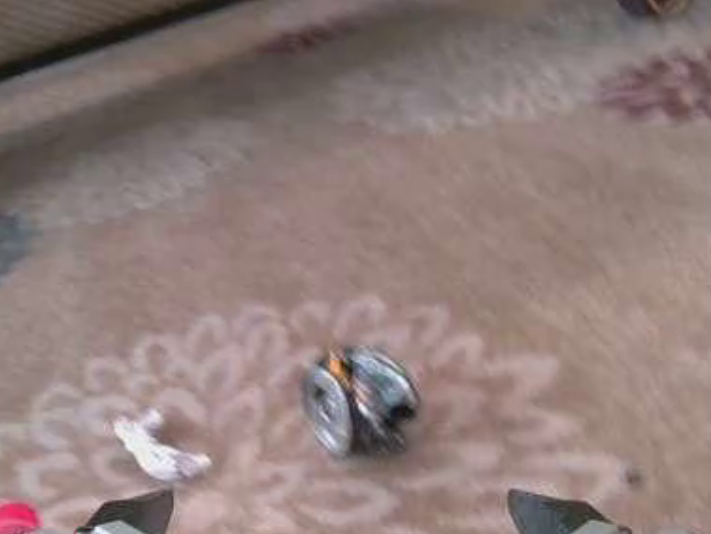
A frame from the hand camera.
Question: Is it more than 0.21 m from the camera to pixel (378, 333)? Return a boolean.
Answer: true

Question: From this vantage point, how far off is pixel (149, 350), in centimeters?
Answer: about 57 cm

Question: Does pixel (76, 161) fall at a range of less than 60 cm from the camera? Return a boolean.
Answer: false

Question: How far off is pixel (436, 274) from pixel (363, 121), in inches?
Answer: about 15 in

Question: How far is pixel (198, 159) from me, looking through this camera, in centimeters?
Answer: about 94 cm

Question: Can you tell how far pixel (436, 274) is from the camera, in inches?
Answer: about 23 in

